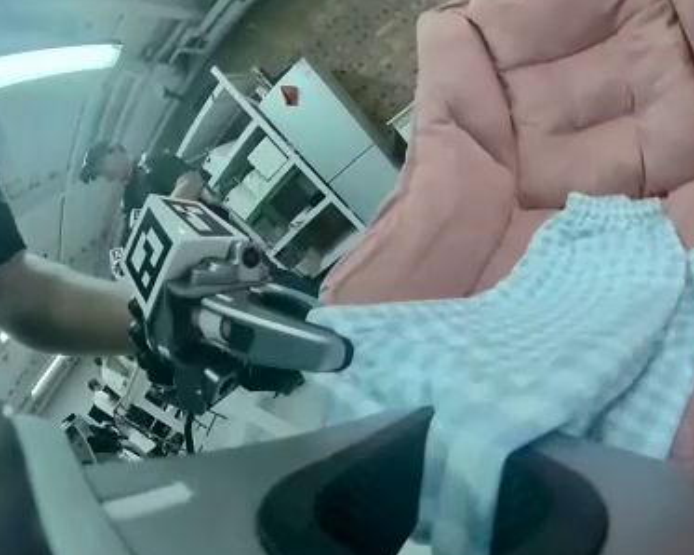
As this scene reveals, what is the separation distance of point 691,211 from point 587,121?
0.251m

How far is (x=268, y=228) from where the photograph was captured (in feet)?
10.143

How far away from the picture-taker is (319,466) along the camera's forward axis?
7.0 centimetres

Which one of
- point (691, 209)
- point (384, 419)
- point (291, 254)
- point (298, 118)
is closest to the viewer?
point (384, 419)

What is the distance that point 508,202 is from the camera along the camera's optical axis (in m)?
0.426

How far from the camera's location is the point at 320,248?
9.974 ft

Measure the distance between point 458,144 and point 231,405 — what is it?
1218 millimetres

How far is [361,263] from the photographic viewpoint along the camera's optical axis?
37.9cm

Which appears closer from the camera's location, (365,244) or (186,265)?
(186,265)

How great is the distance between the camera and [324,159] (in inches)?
87.41

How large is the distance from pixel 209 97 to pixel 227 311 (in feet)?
8.816

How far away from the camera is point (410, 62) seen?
6.860 ft

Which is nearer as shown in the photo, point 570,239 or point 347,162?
point 570,239

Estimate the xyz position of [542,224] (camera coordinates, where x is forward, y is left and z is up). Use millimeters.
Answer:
(376, -315, 90)

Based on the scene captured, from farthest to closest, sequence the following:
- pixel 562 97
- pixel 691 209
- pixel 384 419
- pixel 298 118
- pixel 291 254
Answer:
pixel 291 254 → pixel 298 118 → pixel 562 97 → pixel 691 209 → pixel 384 419

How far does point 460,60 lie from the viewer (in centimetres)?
43.6

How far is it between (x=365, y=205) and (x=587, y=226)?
7.112ft

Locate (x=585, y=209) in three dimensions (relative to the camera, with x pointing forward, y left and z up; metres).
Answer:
(0.284, -0.322, 0.098)

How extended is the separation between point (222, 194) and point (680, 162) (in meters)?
3.242

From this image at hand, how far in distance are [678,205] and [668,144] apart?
0.320ft

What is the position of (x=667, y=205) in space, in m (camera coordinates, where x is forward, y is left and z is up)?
(0.203, -0.415, 0.100)

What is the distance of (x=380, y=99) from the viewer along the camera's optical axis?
2.355 meters

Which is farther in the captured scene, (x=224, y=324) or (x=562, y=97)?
(x=562, y=97)
